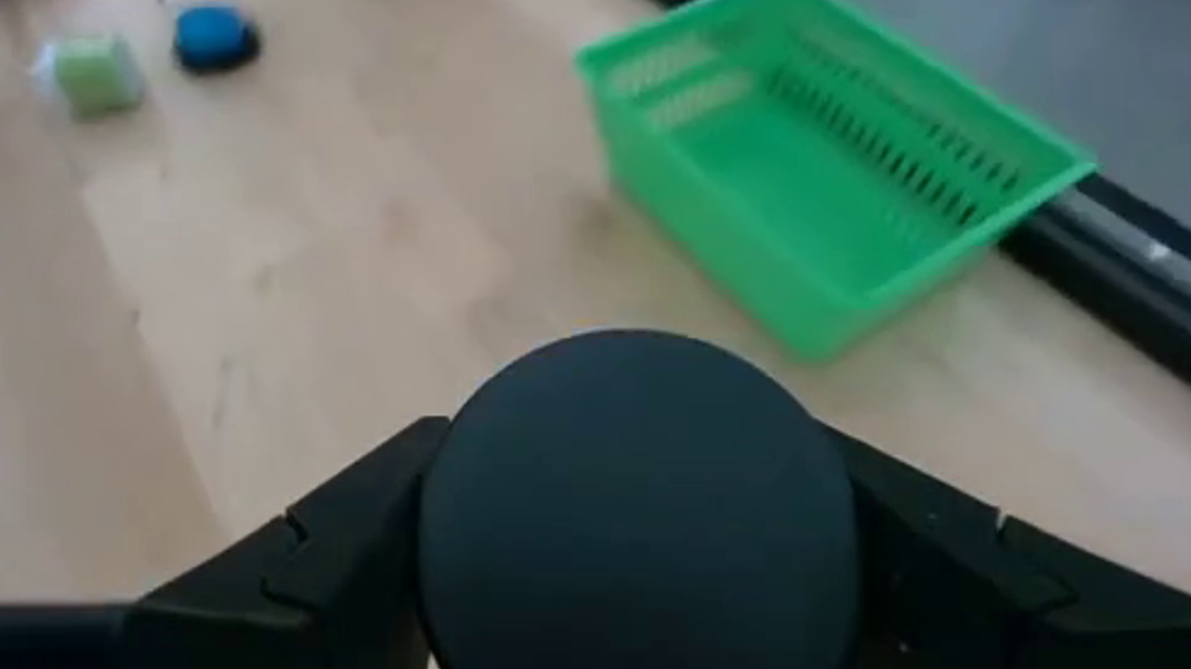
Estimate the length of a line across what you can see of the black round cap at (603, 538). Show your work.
Physical size ≈ 4.1 cm
Opposite edges: (419, 538), (854, 538)
Size in the image = 854 − 419 = 435 px
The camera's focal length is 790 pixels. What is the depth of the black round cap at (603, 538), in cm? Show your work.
Depth = focal length × physical size / size in the image = 790 × 4.1 / 435 = 7.4 cm
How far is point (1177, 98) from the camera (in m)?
1.519
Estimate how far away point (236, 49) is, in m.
0.403
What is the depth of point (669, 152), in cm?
27.8
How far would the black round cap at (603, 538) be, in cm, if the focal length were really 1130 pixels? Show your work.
Depth = focal length × physical size / size in the image = 1130 × 4.1 / 435 = 10.7 cm
